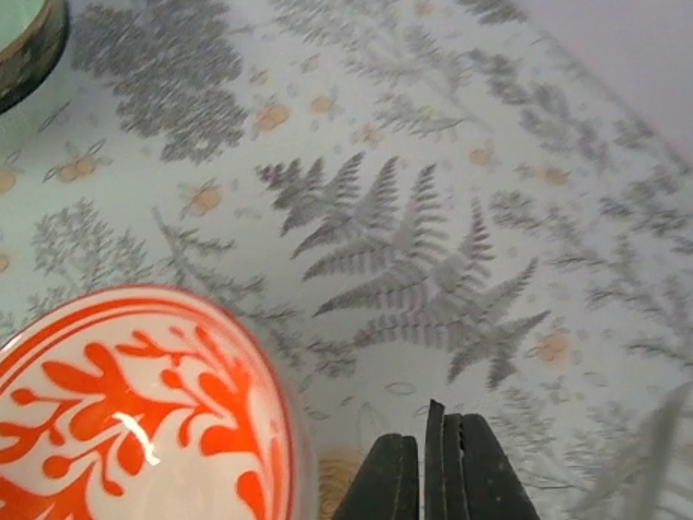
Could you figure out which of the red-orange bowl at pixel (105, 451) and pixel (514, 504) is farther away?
The red-orange bowl at pixel (105, 451).
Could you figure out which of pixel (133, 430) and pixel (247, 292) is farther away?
Pixel (247, 292).
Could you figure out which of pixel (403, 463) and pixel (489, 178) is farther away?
Pixel (489, 178).
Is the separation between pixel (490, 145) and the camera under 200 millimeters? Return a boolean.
False
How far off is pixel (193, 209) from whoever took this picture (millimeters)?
314 millimeters.
